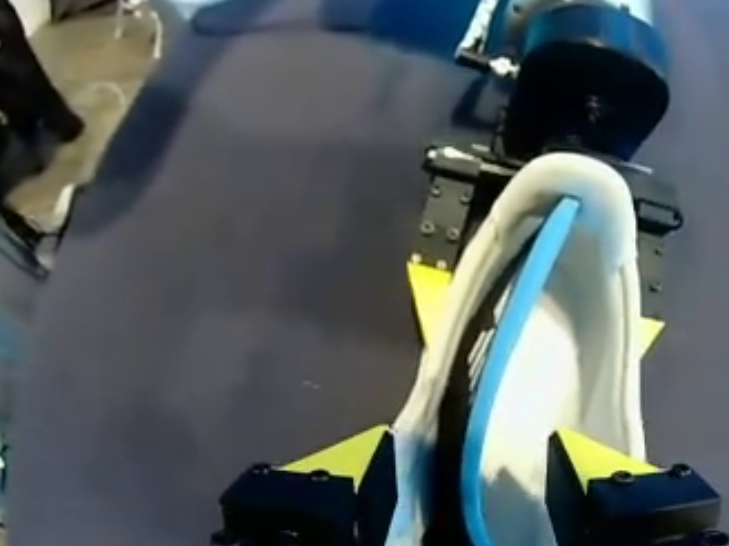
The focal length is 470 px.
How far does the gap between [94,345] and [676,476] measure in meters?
0.313

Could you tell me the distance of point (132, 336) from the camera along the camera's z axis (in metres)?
0.269

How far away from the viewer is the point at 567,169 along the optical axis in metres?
0.131

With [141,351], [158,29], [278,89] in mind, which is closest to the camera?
[141,351]

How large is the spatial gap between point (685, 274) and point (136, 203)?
1.202 feet

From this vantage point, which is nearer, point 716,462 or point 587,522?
point 587,522

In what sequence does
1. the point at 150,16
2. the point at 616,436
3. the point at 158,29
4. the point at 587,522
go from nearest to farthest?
the point at 587,522
the point at 616,436
the point at 158,29
the point at 150,16

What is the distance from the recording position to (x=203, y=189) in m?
0.303

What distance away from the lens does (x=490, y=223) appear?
157 millimetres

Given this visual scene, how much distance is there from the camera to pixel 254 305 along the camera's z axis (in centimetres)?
26.3

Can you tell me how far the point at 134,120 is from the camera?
0.347 m

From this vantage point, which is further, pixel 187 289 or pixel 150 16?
pixel 150 16

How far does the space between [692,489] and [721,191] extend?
26.7cm

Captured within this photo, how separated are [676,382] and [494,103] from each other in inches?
8.48

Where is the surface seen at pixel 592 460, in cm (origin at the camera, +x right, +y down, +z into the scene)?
(4.8, 4.3, 8.9)

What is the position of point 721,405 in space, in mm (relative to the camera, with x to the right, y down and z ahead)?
(188, 76, 193)

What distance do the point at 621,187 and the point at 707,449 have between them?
168mm

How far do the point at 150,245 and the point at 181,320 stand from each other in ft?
0.205

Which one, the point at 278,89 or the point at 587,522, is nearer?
the point at 587,522

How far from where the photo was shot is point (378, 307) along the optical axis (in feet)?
0.822

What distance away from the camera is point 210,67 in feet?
1.174

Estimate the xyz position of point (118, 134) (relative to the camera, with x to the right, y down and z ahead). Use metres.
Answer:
(-0.213, -0.111, 0.345)

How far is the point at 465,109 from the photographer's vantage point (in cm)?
29.7
